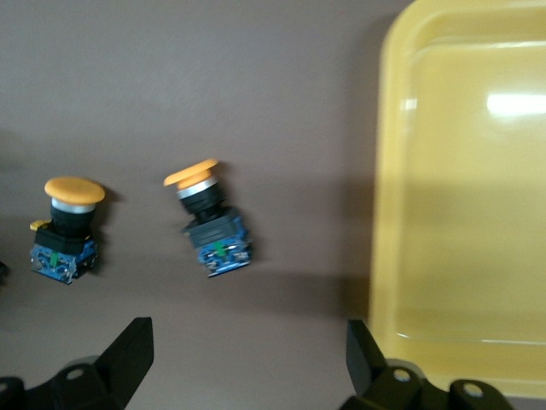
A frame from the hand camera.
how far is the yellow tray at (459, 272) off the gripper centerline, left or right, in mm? right by 151 mm
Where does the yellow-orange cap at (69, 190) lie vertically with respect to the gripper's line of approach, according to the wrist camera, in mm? up by 62 mm
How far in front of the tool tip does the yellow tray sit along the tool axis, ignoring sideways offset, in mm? about 84 mm
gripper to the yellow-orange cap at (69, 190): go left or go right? left
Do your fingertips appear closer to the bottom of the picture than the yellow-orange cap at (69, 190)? yes
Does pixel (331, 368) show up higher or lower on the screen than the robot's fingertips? lower
